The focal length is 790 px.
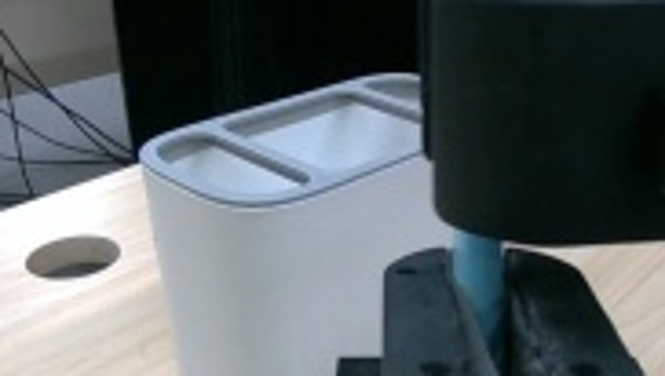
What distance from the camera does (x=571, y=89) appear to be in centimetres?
6.8

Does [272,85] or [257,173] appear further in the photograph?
[272,85]

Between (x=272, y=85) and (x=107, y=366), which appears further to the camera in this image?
(x=272, y=85)

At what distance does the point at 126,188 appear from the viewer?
533mm

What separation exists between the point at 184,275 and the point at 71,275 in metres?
0.171

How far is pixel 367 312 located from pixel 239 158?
0.244 feet

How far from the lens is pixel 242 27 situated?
4.586 feet

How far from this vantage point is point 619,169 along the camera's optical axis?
0.228ft

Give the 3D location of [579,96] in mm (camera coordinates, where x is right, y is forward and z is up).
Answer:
(21, 68, 8)

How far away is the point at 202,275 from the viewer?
0.908 ft

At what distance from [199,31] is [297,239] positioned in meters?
1.263

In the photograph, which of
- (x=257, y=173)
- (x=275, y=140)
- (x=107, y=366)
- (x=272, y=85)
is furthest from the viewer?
(x=272, y=85)

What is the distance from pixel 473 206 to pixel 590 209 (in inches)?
0.43

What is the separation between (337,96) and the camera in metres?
0.349

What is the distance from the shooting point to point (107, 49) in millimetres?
1790

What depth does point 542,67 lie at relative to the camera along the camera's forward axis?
67 millimetres

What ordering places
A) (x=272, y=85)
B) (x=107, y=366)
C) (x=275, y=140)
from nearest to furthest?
(x=275, y=140)
(x=107, y=366)
(x=272, y=85)

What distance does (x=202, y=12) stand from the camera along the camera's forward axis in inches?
57.21

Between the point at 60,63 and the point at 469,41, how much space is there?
5.783 ft

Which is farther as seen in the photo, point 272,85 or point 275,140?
point 272,85

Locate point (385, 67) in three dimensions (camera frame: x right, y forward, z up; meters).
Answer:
(0.086, 1.258, 0.187)

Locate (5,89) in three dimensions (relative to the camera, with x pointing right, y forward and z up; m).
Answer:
(-0.641, 1.653, 0.191)

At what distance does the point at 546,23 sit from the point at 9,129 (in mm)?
2222
